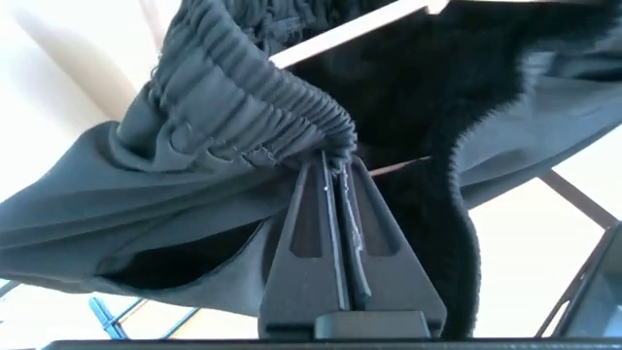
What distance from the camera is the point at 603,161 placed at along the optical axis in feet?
3.862

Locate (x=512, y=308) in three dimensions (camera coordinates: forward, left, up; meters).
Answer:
(1.176, -0.772, -0.502)

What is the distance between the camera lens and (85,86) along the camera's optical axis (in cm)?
61.1

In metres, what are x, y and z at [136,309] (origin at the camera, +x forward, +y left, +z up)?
(1.100, 0.606, -0.473)

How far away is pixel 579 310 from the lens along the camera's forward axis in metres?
0.371

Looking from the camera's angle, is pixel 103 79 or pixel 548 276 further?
pixel 548 276

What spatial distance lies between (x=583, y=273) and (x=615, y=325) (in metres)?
0.060

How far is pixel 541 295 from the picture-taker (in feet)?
3.938

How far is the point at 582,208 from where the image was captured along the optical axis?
1.325 meters

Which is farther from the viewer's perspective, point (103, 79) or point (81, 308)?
point (81, 308)

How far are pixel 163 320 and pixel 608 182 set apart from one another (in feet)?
5.708

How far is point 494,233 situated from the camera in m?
1.300

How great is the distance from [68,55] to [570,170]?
1683 mm

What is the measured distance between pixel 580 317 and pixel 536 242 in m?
1.119

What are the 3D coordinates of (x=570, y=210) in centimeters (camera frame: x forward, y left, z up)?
(136.2, -114.5, -15.2)

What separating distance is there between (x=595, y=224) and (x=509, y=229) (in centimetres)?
38.9

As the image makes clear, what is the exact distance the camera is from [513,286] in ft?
3.971

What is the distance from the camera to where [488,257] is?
1233mm

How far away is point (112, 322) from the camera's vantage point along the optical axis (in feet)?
3.493

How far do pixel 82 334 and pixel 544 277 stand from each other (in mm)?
1692
